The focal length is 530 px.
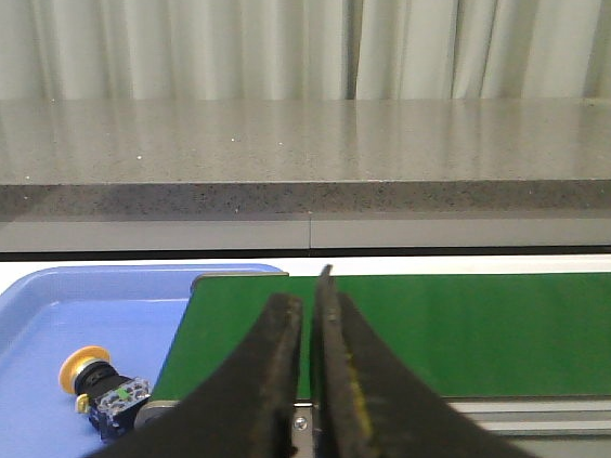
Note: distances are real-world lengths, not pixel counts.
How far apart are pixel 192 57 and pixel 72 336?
755 millimetres

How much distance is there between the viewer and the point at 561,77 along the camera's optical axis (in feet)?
3.67

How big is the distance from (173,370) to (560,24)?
1.10m

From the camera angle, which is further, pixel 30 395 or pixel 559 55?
pixel 559 55

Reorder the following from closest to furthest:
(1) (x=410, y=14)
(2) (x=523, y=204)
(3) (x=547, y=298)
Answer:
(3) (x=547, y=298) → (2) (x=523, y=204) → (1) (x=410, y=14)

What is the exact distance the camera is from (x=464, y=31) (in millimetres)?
1077

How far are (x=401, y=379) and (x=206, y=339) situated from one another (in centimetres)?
30.2

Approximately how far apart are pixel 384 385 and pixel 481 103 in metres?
1.09

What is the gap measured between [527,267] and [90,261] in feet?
1.65

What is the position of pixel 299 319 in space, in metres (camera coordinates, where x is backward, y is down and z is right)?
(-0.106, 0.018, -0.001)

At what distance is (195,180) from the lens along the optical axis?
0.60 m

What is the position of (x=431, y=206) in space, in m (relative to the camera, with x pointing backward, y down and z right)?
(-0.610, -0.026, 0.145)

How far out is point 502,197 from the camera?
602mm

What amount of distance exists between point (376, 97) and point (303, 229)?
593 millimetres

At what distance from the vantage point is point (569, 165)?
644 millimetres

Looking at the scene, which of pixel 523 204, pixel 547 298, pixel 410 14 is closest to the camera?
pixel 547 298

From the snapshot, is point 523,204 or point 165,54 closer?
point 523,204

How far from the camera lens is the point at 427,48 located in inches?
42.62

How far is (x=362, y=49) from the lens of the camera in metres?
1.08

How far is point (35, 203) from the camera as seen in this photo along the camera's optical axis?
604mm

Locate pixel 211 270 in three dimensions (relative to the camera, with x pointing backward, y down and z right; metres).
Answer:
(-0.541, 0.041, -0.095)

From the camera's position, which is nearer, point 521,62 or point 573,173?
point 573,173

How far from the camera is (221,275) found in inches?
17.53
